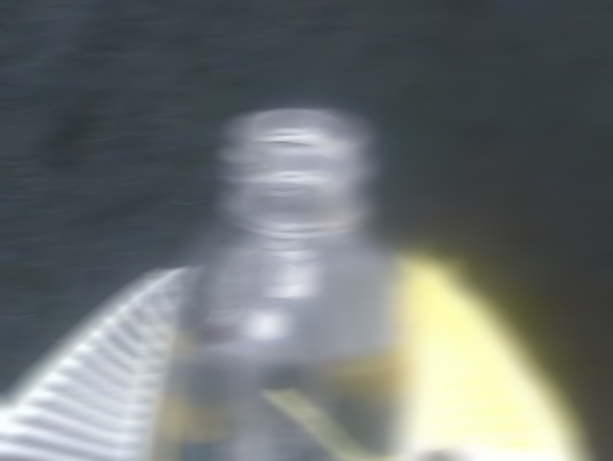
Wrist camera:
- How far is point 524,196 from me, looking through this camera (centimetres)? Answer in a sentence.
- In this image, the depth of point 524,196 is roughly 21.7 cm.
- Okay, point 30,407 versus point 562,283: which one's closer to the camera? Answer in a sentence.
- Between point 30,407 and point 562,283, the one that comes first in depth is point 30,407.
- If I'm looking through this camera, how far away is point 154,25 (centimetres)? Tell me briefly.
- The depth at point 154,25 is 20.0 cm.
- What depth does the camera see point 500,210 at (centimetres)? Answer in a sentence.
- From where the picture was taken, point 500,210 is about 21.3 cm away.
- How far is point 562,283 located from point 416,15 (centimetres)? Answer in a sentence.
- The vector from point 562,283 to point 416,15 has a length of 10.8 cm.
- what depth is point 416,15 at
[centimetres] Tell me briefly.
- Measured from the camera, point 416,15 is 22.5 cm away.
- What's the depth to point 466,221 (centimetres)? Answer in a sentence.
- The estimated depth of point 466,221 from the camera is 20.9 cm.
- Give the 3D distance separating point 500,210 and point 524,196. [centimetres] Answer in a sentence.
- The segment joining point 500,210 and point 524,196 has a length of 1.1 cm.
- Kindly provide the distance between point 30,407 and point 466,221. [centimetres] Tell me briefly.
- The estimated distance from point 466,221 to point 30,407 is 15.3 cm.
